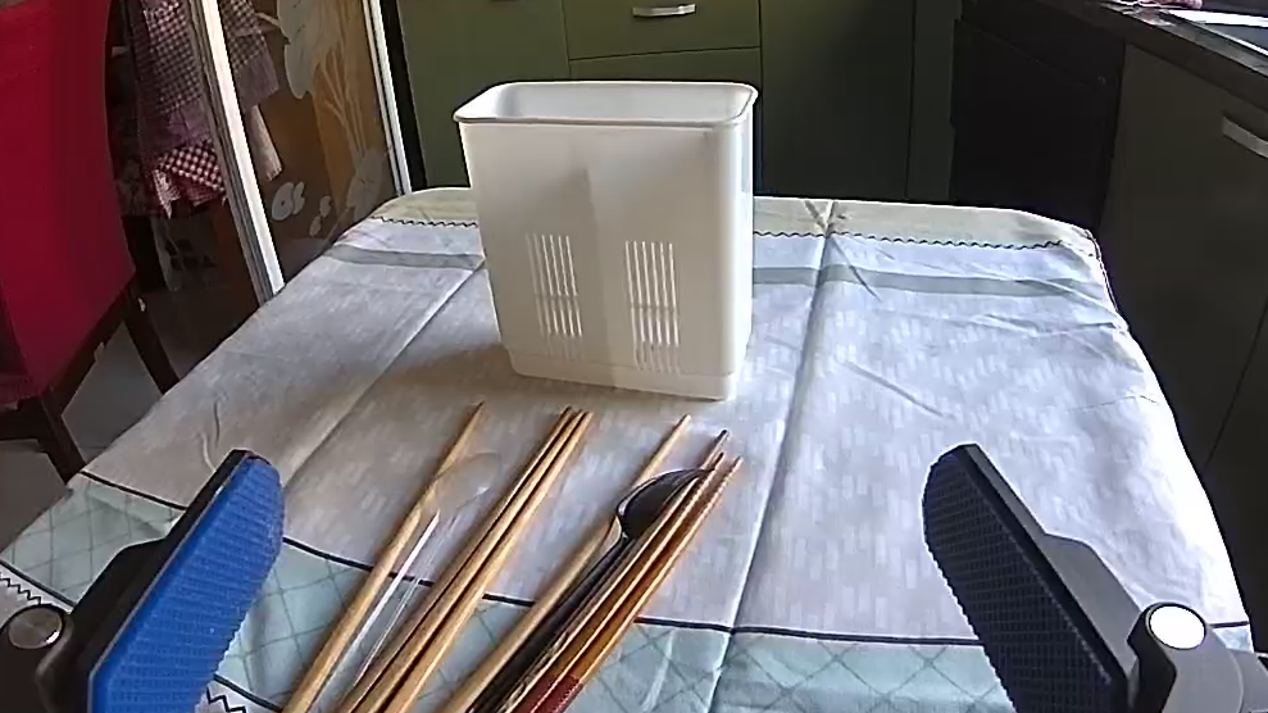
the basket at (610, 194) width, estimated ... 0.139 metres.
